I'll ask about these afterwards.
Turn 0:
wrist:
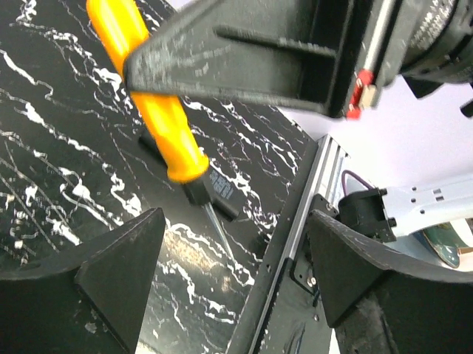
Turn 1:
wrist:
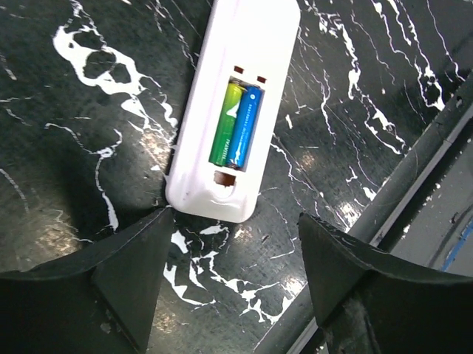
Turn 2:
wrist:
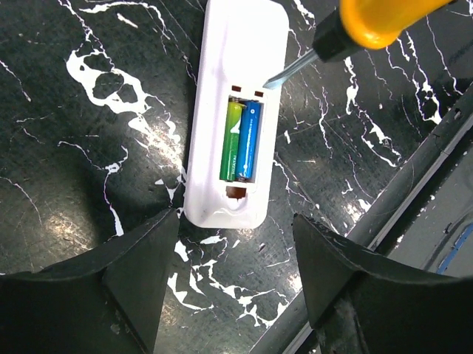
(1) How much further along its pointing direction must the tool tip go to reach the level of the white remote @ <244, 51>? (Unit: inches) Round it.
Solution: 3 inches
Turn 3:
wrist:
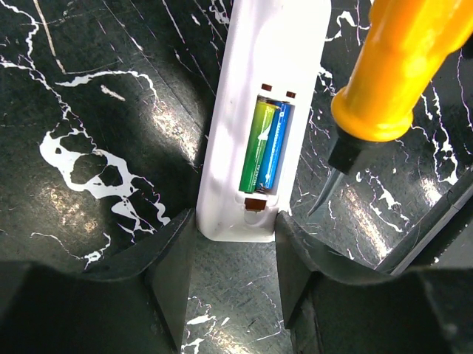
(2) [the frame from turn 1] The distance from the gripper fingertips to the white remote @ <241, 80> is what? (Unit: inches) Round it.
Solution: 3 inches
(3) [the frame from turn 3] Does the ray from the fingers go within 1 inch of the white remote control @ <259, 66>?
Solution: No
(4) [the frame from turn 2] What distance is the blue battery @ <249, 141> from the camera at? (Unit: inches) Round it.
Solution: 6 inches
